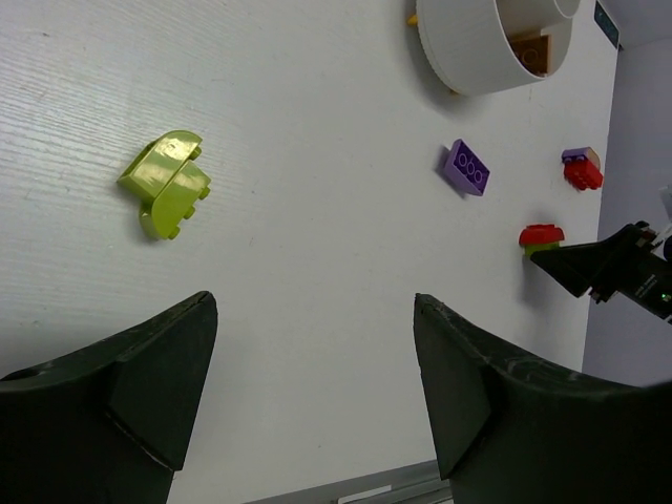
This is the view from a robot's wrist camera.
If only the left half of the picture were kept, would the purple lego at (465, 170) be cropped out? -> yes
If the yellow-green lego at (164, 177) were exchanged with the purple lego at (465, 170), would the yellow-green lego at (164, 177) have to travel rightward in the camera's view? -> yes
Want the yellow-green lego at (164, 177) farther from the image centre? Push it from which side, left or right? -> right
